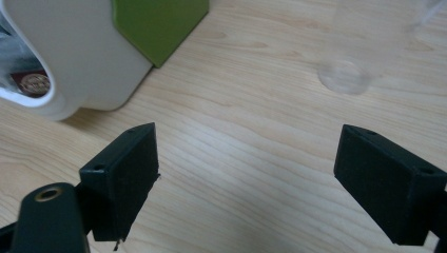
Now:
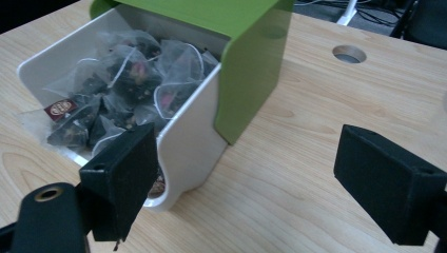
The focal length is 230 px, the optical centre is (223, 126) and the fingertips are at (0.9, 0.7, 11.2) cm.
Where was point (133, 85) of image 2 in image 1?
out of view
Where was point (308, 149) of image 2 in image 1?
[238, 62]
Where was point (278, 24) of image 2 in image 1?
out of view
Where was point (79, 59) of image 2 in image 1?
out of view
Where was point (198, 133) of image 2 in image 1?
[94, 27]
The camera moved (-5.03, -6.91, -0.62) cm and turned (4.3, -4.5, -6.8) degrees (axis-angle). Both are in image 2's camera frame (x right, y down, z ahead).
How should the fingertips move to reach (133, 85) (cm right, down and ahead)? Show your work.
Same point in image 1: out of view, so can't triangulate
Depth: about 17.2 cm
Right of the camera = (x - centre x) * depth / focal length = (133 - 223) * 17.2 / 230 = -6.7 cm
Down from the camera = (y - centre y) * depth / focal length = (85 - 126) * 17.2 / 230 = -3.1 cm
From the fingertips = (right, down, depth) - fingertips = (-6.7, -3.1, 17.2) - (0.9, 0.7, 11.2) = (-7.6, -3.8, 6.0) cm
Between the fingers? no
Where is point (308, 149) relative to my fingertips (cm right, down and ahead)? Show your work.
Same point in image 1: (238, 62)
Lens distortion: small
With the camera's turn undone = (238, 62) rotated by (-4.3, 4.5, 6.8) degrees = (262, 83)
Parallax in y = 83 - 149 = -66 px
Pixels from centre = 83 - 126 = -43 px
Depth = (focal length * move down - pixels from centre * move ahead) / parallax = (230 * (-6.91) - (-43) * (-0.62)) / (-66) = (-1589.3 - 26.66) / (-66) = -1615.96 / (-66) = 24.5 cm
Right of the camera = (x - centre x) * depth / focal length = (308 - 223) * 24.5 / 230 = 9.1 cm
Down from the camera = (y - centre y) * depth / focal length = (149 - 126) * 24.5 / 230 = 2.5 cm
From the fingertips = (right, down, depth) - fingertips = (9.1, 2.5, 24.5) - (0.9, 0.7, 11.2) = (8.2, 1.8, 13.3) cm
Between the fingers? no
